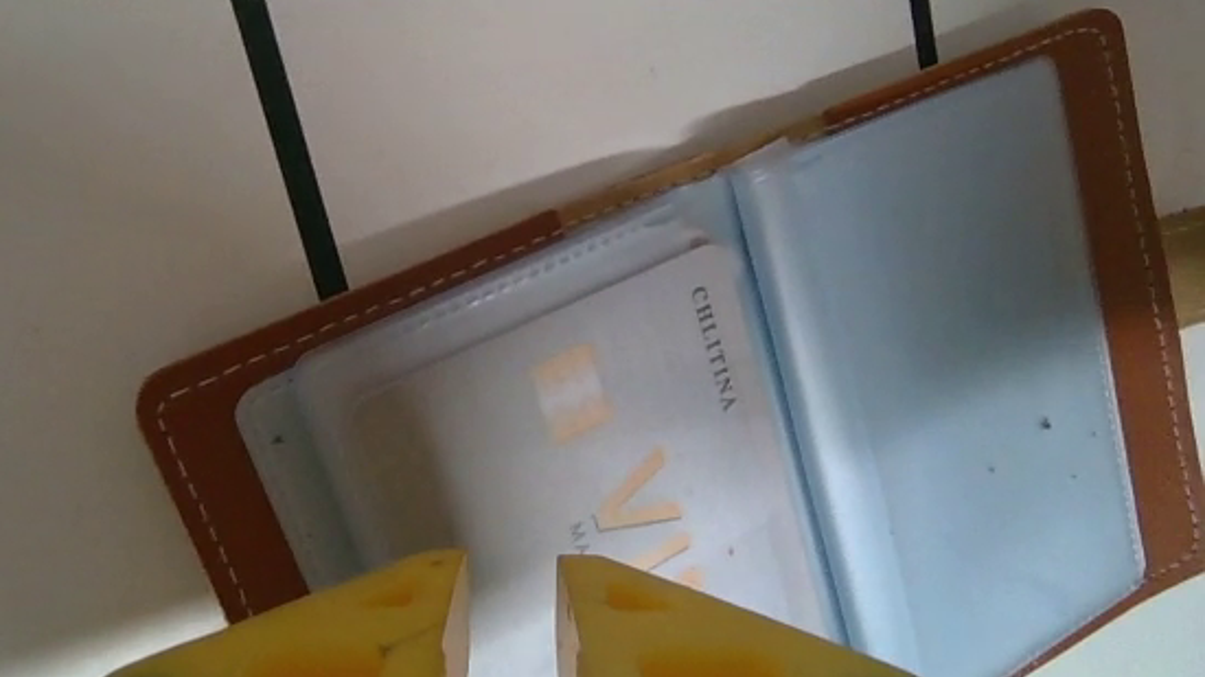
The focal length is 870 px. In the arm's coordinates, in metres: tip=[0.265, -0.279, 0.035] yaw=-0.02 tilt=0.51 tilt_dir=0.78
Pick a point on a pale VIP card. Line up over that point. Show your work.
Pale VIP card: at (607, 428)
Going straight down, the gripper lands at: (467, 541)
Error right in the image ≈ 0.020 m
Error up in the image ≈ 0.012 m
Image right, in the arm's axes = (cos(yaw), sin(yaw)) = (cos(-0.02), sin(-0.02)) = (1.000, -0.020)
Image up, in the arm's axes = (-sin(yaw), cos(yaw)) = (0.020, 1.000)
Move = error right × image right + error up × image up = 0.020 × (1.000, -0.020) + 0.012 × (0.020, 1.000) = (0.020, 0.012) m
Goal = tip + move = (0.265, -0.279) + (0.020, 0.012) = (0.285, -0.267) m
Length of the move = √(0.020² + 0.012²) = 0.023 m
Already lined up (within 0.02 m)? 0.023 ≥ 0.02, so no
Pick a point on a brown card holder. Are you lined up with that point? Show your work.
Brown card holder: at (189, 399)
Going straight down, the gripper lands at: (467, 541)
Error right in the image ≈ -0.031 m
Error up in the image ≈ 0.018 m
Image right, in the arm's axes = (cos(yaw), sin(yaw)) = (cos(-0.02), sin(-0.02)) = (1.000, -0.020)
Image up, in the arm's axes = (-sin(yaw), cos(yaw)) = (0.020, 1.000)
Move = error right × image right + error up × image up = -0.031 × (1.000, -0.020) + 0.018 × (0.020, 1.000) = (-0.031, 0.019) m
Goal = tip + move = (0.265, -0.279) + (-0.031, 0.019) = (0.234, -0.260) m
Length of the move = √((-0.031)² + 0.019²) = 0.036 m
Lined up (within 0.02 m)? 0.036 ≥ 0.02, so no
